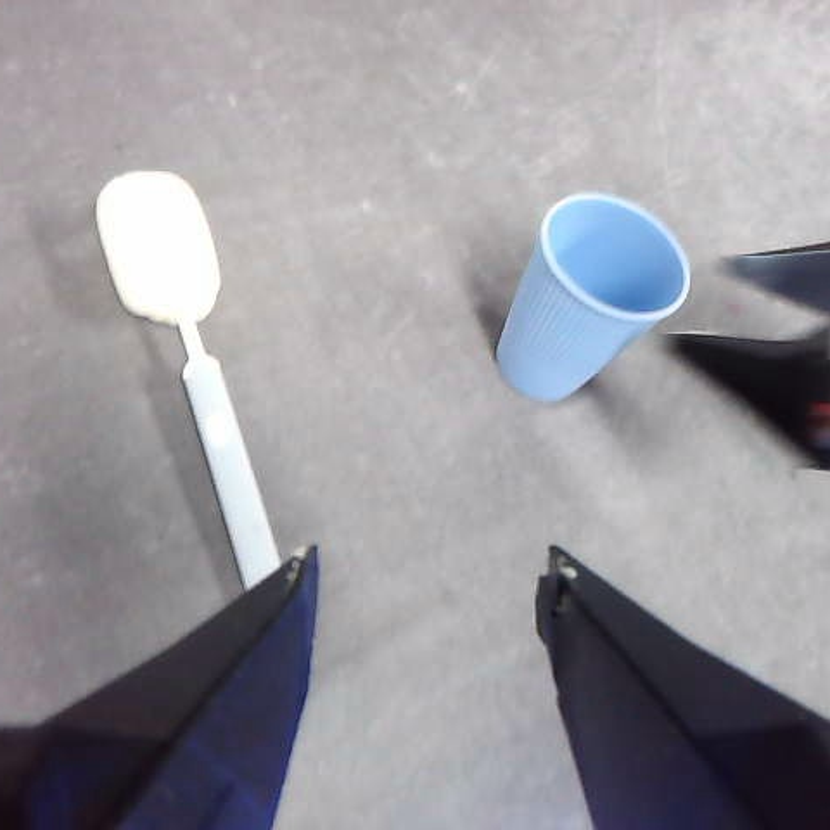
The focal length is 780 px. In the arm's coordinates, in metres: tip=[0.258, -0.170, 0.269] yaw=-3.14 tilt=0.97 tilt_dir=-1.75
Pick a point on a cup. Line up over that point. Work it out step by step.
Cup: at (604, 275)
Going straight down, the gripper lands at: (282, 798)
Gap right in the image ≈ 0.150 m
Gap up in the image ≈ 0.268 m
Image right, in the arm's axes = (cos(yaw), sin(yaw)) = (cos(-3.14), sin(-3.14)) = (-1.000, -0.002)
Image up, in the arm's axes = (-sin(yaw), cos(yaw)) = (0.002, -1.000)
Move = gap right · image right + gap up · image up = 0.150 · (-1.000, -0.002) + 0.268 · (0.002, -1.000) = (-0.149, -0.268) m
Target = tip + move = (0.258, -0.170) + (-0.149, -0.268) = (0.109, -0.438) m
Distance to move = √((-0.149)² + (-0.268)²) = 0.307 m
Already lined up (within 0.02 m)? 0.307 ≥ 0.02, so no
